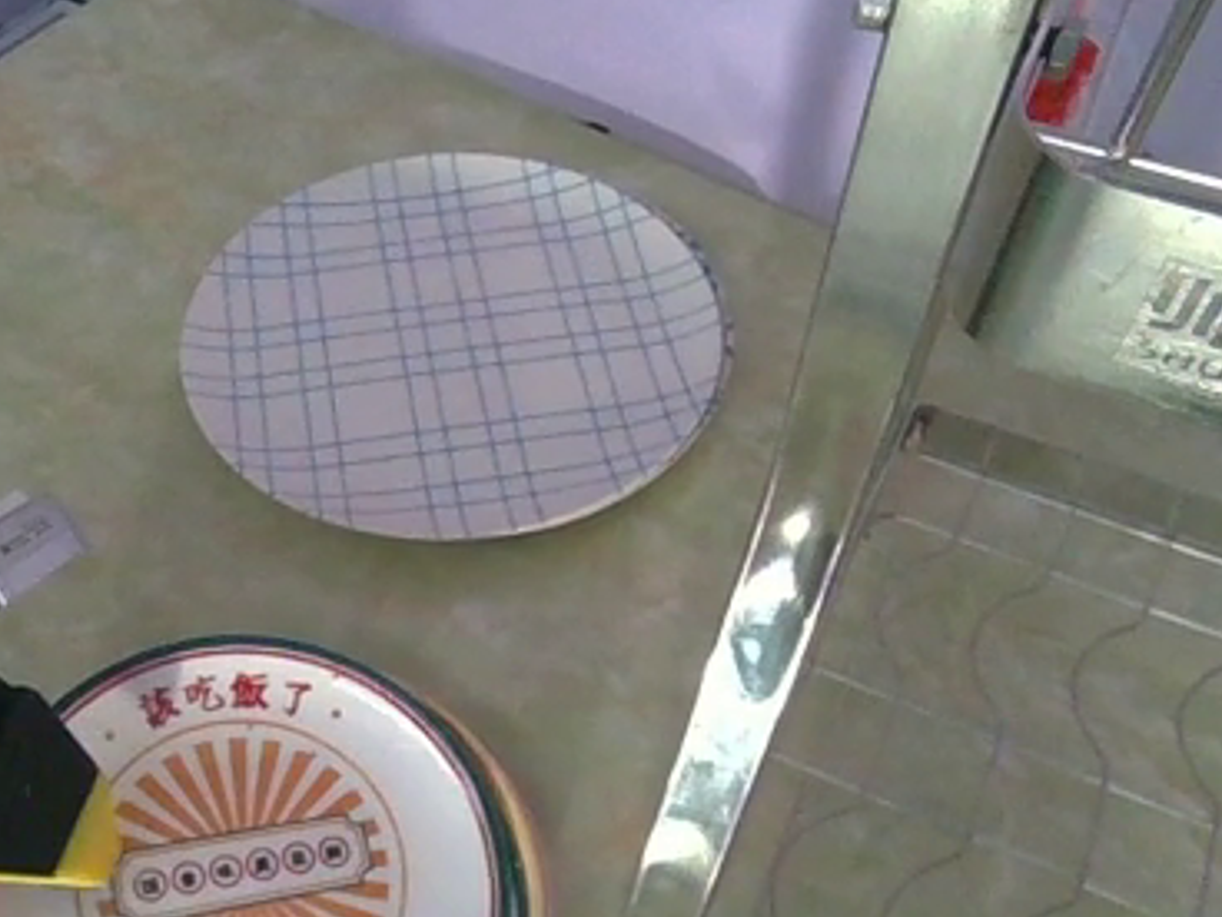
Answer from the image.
> Does the plate at pixel (456,343) measure less than 30cm from side to side?
yes
> please estimate depth for the dish rack
50.6cm
